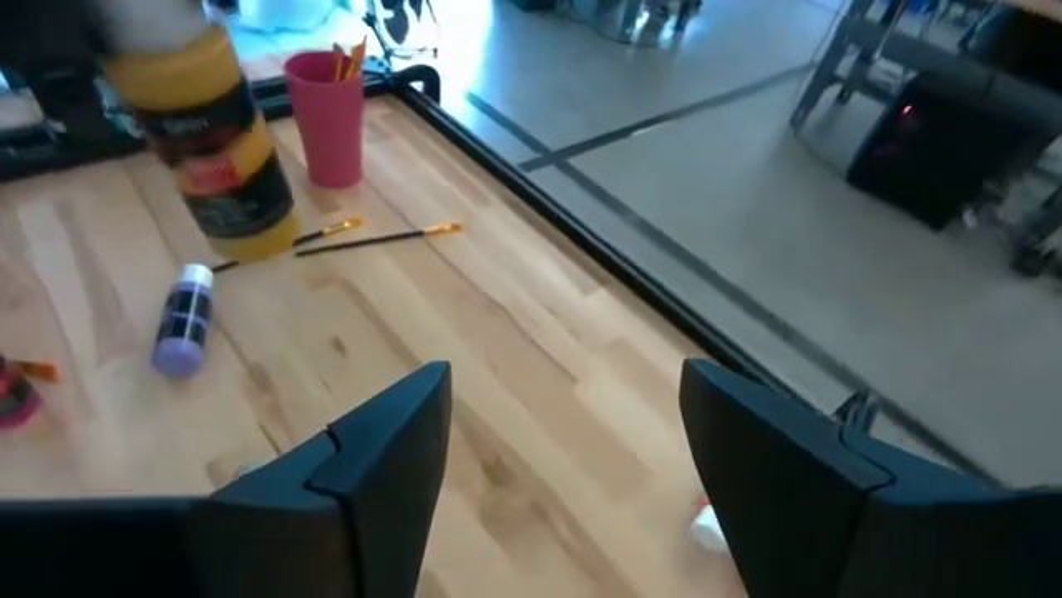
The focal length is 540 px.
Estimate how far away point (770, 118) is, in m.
2.807
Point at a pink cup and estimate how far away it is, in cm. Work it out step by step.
Location: (327, 113)
Endpoints: (323, 50), (323, 186)
Size in the image = 186 - 50 = 136 px
Actual size ≈ 14.1 cm
Distance = focal length × actual size / size in the image = 540 × 14.1 / 136 = 56.0 cm
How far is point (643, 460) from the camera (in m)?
0.435
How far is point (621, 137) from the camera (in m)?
2.469
